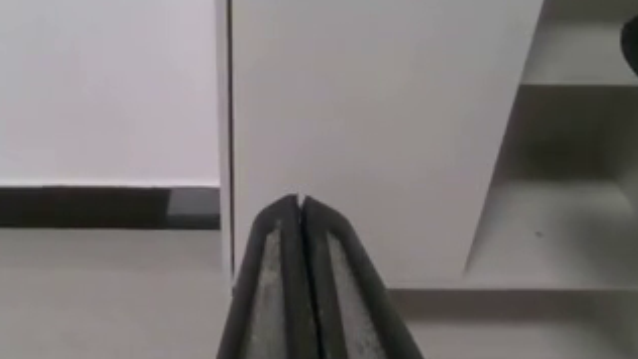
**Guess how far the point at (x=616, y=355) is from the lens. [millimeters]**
751 mm.

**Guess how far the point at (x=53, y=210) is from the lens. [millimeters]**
811 mm.

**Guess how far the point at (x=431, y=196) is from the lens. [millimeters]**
573 mm.

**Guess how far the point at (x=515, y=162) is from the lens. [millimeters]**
796 mm.

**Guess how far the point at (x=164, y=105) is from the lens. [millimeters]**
764 mm.

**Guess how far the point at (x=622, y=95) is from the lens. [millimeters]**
775 mm.

